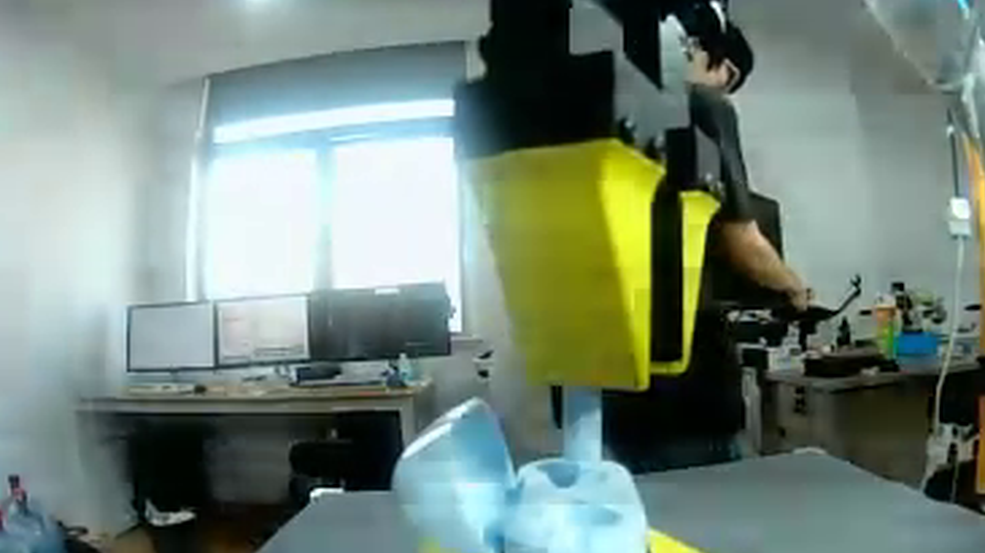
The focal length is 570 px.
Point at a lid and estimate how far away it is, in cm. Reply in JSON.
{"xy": [452, 478], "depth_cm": 9.6}
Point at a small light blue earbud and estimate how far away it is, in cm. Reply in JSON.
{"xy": [576, 432], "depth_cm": 10.2}
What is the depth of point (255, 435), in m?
2.53
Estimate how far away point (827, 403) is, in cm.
149.1
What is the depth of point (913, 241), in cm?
285.9
